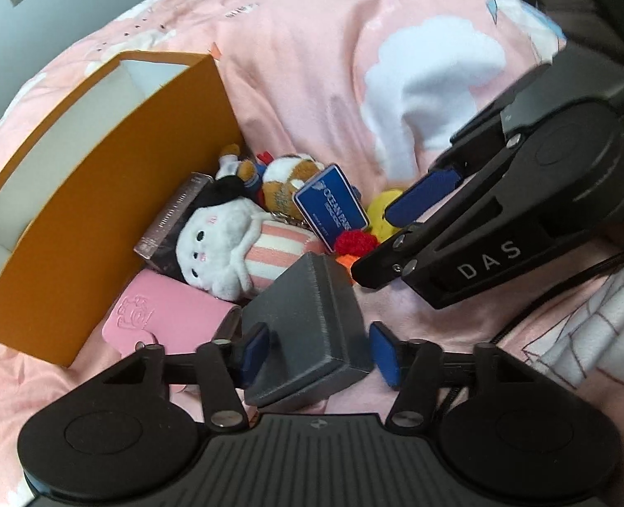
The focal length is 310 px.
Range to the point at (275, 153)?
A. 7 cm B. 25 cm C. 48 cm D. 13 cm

B

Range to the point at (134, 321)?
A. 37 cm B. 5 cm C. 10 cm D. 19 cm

D

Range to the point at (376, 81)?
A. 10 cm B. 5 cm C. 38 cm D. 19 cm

D

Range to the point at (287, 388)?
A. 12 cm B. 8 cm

A

